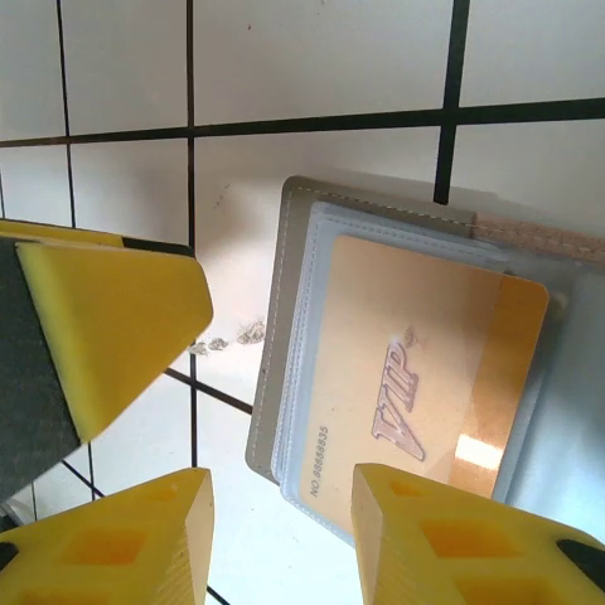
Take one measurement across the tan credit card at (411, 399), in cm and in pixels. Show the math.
True size ≈ 5.5 cm
Edge pixels: (314, 376), (510, 423)
Size in the image = √((510 - 314)² + (423 - 376)²) = 202 px
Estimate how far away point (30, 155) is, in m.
0.282
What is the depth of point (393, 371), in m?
0.128
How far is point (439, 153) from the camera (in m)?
0.122
